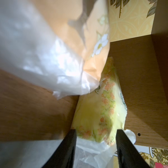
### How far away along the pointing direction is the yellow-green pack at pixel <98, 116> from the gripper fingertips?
13 mm

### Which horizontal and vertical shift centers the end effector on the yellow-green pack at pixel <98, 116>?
right 3 mm / up 10 mm

